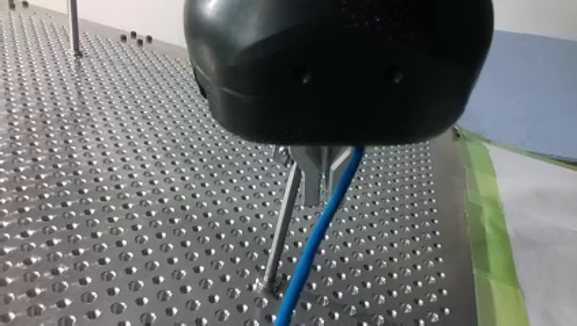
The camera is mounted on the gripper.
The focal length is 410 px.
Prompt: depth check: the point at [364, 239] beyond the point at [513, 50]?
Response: no

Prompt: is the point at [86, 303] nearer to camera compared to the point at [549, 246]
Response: yes

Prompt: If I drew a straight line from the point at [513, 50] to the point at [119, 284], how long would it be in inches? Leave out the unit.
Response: 39.0

